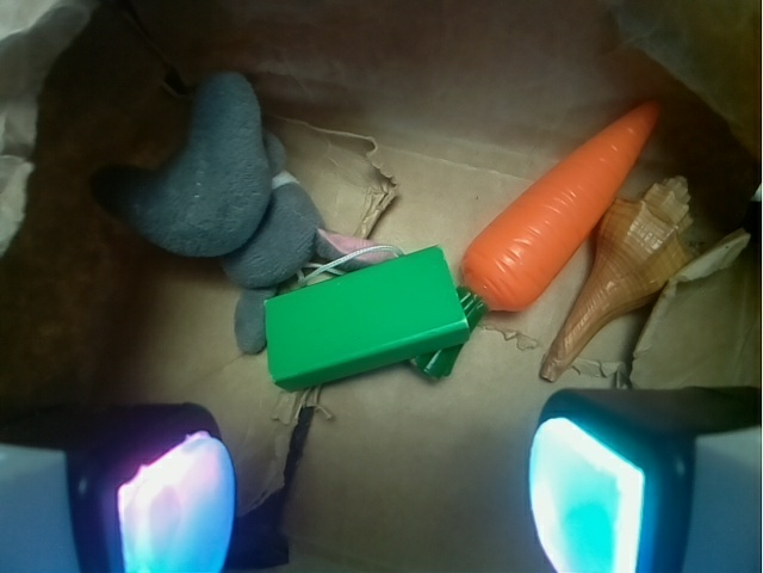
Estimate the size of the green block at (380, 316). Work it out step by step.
True span ≈ 5.9 cm
Edge pixels: (268, 352), (456, 292)
Span in the image = √((456 - 268)² + (352 - 292)²) = 197 px
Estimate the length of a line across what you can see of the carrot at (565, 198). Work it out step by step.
True span ≈ 2.3 cm
Edge pixels: (544, 177), (592, 226)
Span in the image = √((592 - 544)² + (226 - 177)²) = 69 px
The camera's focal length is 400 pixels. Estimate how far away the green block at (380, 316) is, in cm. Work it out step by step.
Distance from the camera = focal length · true span / span in the image = 400 · 5.9 / 197 = 12.0 cm
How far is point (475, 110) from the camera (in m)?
0.144
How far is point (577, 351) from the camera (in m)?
0.134
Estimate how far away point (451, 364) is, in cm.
12.7
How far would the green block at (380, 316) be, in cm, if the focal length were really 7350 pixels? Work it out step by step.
Distance from the camera = focal length · true span / span in the image = 7350 · 5.9 / 197 = 220.1 cm
